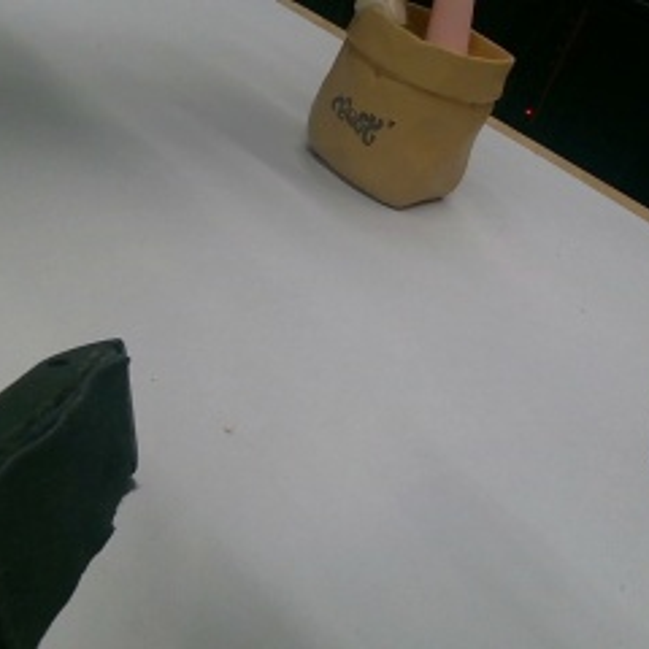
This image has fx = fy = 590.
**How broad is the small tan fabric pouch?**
Just about 7.5 centimetres.

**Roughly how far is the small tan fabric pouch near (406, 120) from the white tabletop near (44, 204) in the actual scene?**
Around 15.4 centimetres, point to point.

